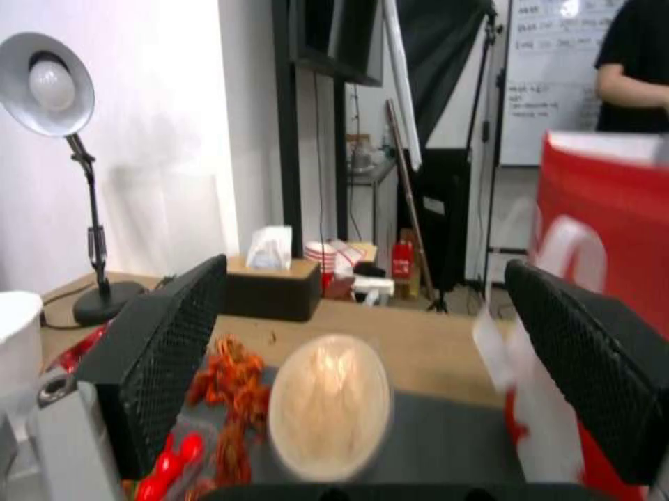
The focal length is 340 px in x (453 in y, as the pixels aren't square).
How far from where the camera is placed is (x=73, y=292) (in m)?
0.884

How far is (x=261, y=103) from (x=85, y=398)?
893mm

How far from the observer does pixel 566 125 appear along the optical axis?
2.076 meters

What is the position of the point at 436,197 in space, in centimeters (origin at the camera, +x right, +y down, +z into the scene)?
(77.4, -31.4, 257.4)

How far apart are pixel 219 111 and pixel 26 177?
712mm

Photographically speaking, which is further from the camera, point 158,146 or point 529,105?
point 529,105

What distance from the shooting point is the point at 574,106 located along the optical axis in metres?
2.024

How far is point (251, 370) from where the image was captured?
0.574m

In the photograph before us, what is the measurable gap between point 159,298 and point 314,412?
406 millimetres

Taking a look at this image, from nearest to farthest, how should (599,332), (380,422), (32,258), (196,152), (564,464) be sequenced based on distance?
(599,332)
(564,464)
(380,422)
(196,152)
(32,258)

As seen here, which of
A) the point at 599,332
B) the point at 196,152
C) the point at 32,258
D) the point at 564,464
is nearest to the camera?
the point at 599,332

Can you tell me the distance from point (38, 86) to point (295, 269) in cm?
49.8

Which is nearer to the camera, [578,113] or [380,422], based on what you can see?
[380,422]

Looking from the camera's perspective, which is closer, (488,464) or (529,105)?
(488,464)

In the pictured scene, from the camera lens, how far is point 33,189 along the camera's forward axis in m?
1.005

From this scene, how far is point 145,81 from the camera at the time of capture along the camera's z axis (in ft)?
2.609

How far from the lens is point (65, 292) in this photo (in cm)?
88.9

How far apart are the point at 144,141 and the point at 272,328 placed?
1.611 feet

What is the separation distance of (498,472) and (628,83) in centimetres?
173.6

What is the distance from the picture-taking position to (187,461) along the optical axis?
41.4cm

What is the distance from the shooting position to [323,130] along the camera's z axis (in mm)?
1203

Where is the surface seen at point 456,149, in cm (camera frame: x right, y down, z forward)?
(89.0, -56.8, 247.5)

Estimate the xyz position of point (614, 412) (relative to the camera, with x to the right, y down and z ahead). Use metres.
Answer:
(0.062, 0.027, 0.075)
